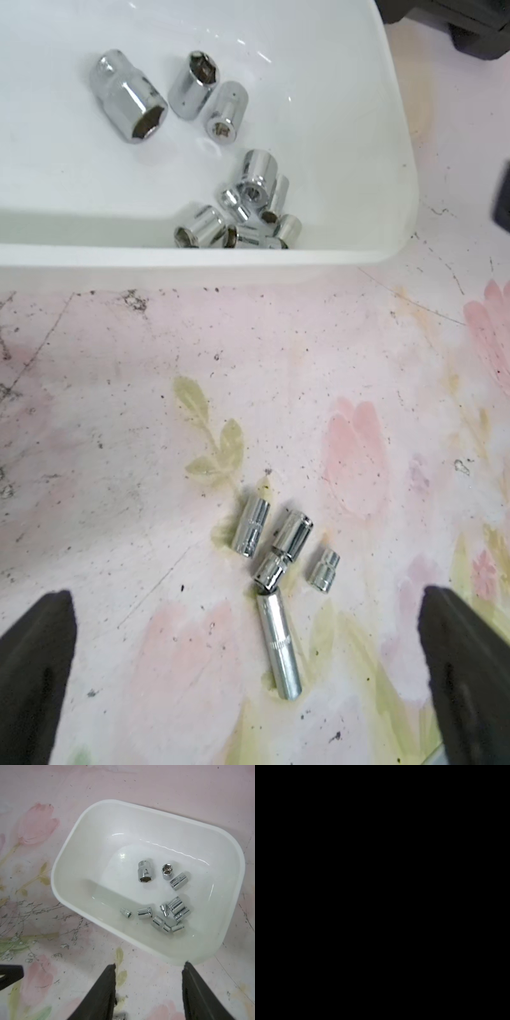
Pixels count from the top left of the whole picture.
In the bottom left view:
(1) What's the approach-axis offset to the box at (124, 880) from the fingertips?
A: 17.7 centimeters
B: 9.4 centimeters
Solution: A
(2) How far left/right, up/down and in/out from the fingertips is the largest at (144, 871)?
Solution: Left: 0.7 centimeters, up: 0.5 centimeters, forward: 17.2 centimeters.
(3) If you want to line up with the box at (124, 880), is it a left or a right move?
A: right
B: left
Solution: B
